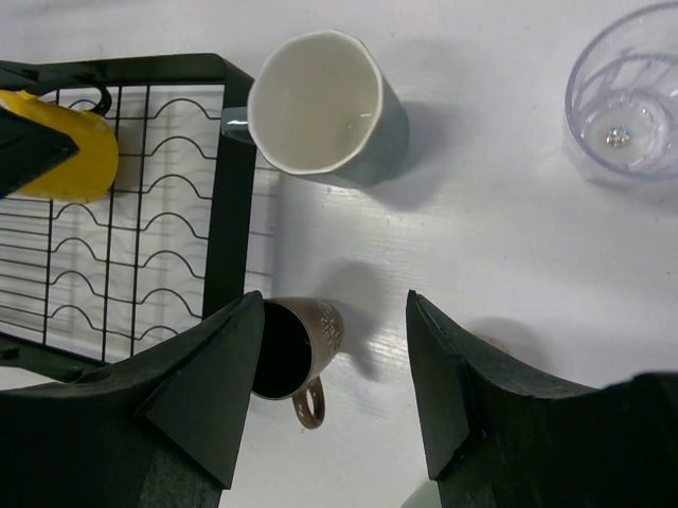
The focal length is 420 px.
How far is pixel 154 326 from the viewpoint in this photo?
1.314 ft

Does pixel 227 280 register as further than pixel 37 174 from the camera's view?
Yes

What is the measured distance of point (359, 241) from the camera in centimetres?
34.3

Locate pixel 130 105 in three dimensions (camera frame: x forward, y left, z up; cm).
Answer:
(40.4, 21.2, 14.4)

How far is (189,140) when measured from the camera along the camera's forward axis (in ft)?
1.211

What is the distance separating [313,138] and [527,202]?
6.26 inches

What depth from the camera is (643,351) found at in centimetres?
27.3

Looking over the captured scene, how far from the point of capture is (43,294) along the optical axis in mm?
464

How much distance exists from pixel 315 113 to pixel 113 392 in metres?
0.244

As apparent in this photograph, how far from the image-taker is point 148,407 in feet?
0.217

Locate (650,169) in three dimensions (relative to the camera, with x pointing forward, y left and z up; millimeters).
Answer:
(270, -200, 54)

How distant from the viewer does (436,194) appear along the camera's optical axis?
0.320 meters

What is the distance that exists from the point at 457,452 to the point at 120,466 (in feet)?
0.188

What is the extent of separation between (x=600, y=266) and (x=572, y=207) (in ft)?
0.144

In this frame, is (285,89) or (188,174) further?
(188,174)

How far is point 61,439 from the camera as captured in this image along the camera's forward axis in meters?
0.050

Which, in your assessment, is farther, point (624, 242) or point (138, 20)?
point (138, 20)

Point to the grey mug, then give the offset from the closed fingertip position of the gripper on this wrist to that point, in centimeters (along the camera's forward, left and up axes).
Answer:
[319,101], offset (12.3, 1.3, 11.7)
